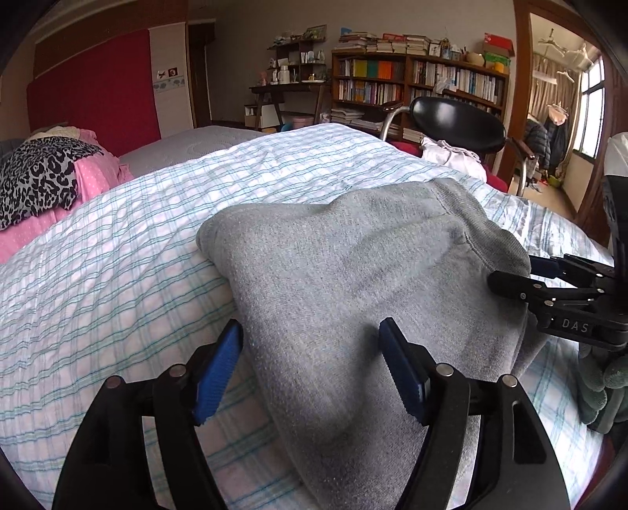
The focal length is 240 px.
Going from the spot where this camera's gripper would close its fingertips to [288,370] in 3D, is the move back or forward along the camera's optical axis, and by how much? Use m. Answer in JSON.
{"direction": "back", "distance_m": 0.036}

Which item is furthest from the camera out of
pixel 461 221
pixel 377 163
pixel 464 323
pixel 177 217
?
pixel 377 163

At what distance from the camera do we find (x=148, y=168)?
3.818 ft

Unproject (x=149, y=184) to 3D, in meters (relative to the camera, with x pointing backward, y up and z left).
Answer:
(-0.377, 0.146, 0.313)

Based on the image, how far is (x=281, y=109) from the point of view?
9.713 ft

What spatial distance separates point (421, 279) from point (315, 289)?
83mm

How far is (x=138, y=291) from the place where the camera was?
0.213 metres

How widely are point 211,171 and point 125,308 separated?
0.312 metres

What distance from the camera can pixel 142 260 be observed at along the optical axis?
25.2cm

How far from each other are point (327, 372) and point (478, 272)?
15.5 centimetres

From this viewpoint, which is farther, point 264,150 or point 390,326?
point 264,150

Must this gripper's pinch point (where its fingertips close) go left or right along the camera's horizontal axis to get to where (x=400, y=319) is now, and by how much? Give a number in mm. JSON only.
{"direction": "right", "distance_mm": 55}

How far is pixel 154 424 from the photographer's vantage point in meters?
0.115

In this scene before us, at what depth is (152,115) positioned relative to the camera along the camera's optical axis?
2.172 m

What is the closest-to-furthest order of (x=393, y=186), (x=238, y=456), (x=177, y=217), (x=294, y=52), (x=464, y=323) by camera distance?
(x=238, y=456) → (x=464, y=323) → (x=393, y=186) → (x=177, y=217) → (x=294, y=52)

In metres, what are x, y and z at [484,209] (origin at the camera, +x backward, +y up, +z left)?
(-0.318, 0.082, -0.288)

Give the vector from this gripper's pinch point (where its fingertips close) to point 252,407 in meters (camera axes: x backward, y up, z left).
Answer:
(-0.005, -0.064, 0.038)

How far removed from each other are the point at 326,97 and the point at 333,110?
0.189 metres

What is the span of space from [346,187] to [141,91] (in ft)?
10.803

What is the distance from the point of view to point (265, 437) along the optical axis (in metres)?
0.120

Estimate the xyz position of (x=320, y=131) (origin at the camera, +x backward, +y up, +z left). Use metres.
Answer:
(-0.583, 0.341, -0.027)

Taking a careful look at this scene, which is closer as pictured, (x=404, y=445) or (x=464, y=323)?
(x=404, y=445)

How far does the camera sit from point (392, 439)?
0.079 m

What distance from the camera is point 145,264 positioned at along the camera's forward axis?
0.807 feet

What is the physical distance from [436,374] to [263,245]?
0.361ft

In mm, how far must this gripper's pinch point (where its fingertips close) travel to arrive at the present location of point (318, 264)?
37

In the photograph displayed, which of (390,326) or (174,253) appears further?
(174,253)
